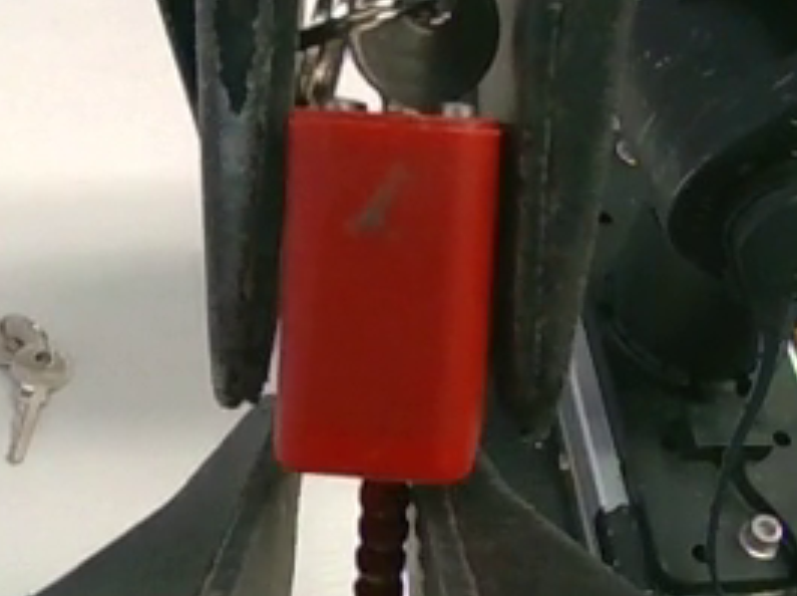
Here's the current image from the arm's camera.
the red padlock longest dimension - 3 centimeters
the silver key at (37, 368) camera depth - 39 centimeters
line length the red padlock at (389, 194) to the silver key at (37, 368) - 32 centimeters
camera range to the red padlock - 9 centimeters
